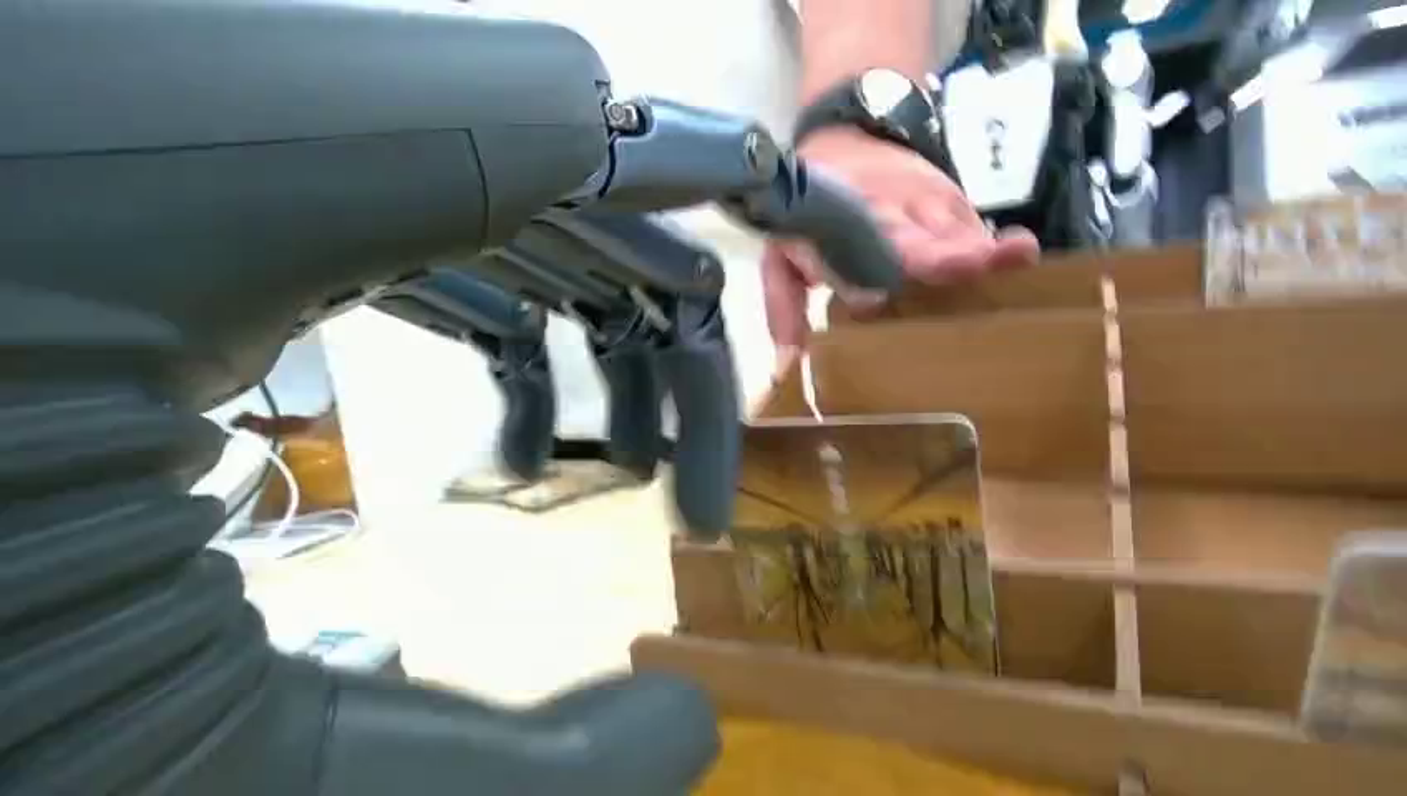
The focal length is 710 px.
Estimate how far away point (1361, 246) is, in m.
0.19
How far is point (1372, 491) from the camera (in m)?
0.18
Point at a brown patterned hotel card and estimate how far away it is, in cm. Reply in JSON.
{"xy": [856, 526], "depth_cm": 14.1}
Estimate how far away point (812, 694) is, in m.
0.13
